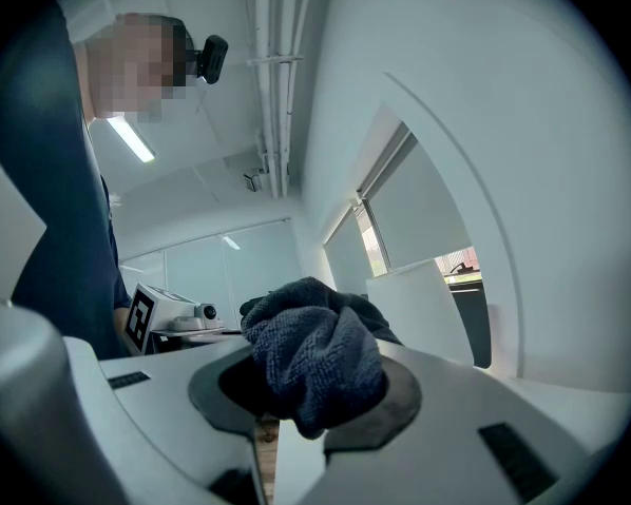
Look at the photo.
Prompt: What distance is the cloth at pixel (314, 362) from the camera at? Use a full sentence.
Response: In this image, the depth of the cloth at pixel (314, 362) is roughly 0.059 m.

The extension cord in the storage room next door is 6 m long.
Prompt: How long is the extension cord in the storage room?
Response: 6 m

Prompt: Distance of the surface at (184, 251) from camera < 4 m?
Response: Yes

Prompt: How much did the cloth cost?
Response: The photo doesn't show the cloth's price, so I can't tell.

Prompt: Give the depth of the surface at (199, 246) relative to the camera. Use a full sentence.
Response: Relative to the camera, the surface at (199, 246) sits at a depth of 2.319 m.

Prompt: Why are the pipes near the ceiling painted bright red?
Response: The pipes near the ceiling aren't red; they are white.

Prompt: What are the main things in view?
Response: A person, a cloth, a gripper, a white box, windows, pipes and a ceiling light

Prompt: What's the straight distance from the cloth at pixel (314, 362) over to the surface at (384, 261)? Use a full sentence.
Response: The estimated distance from the surface at (384, 261) to the cloth at pixel (314, 362) is 1.249 m.

